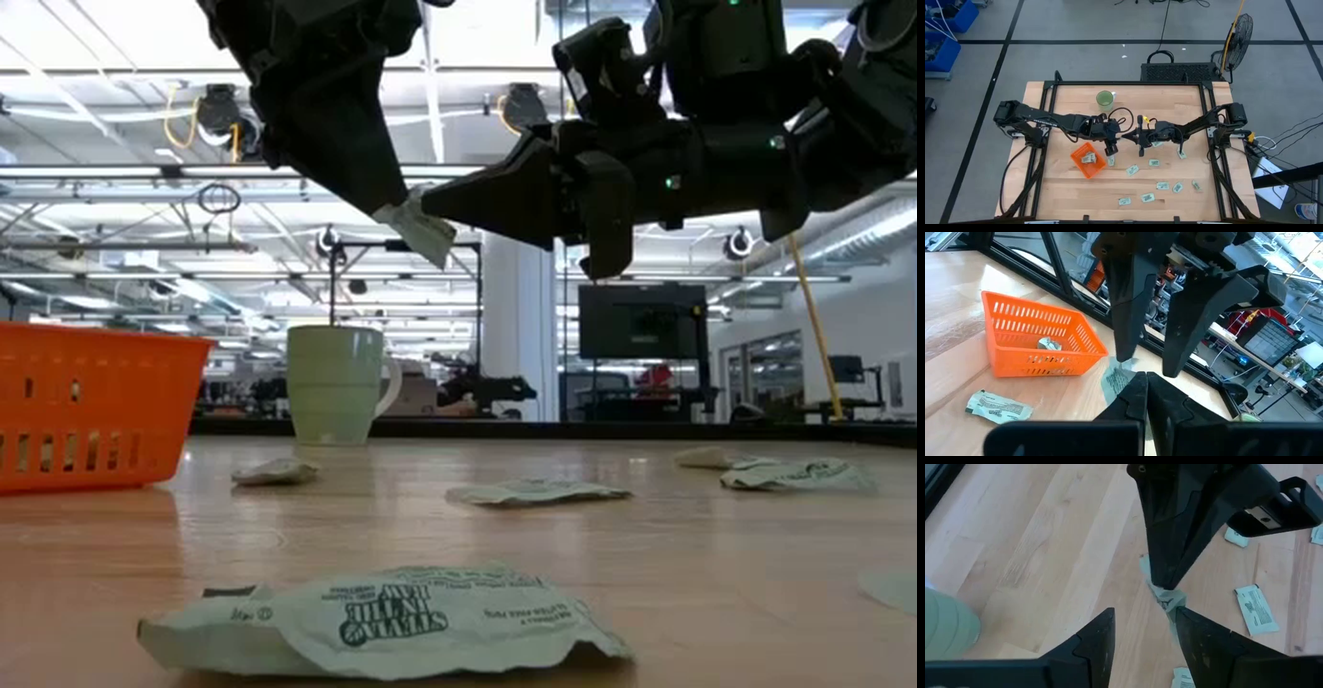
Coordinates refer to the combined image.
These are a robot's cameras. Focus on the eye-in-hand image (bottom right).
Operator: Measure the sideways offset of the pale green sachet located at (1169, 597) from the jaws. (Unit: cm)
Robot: right: 1.4 centimetres
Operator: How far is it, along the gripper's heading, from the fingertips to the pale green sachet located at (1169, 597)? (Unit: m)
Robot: 0.006 metres
